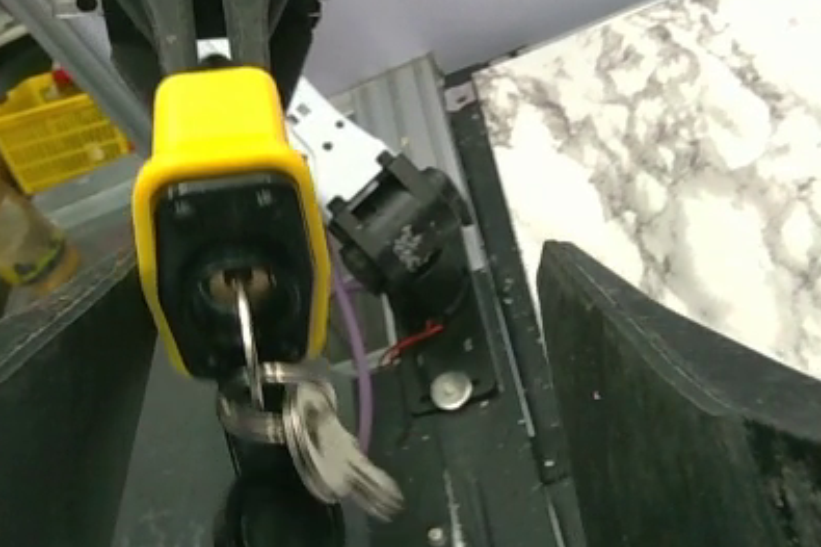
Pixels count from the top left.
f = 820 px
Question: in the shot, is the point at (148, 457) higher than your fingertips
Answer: No.

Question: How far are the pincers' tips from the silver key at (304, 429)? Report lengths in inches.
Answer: Approximately 1.2 inches.

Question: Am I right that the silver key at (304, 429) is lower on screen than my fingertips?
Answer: Yes.

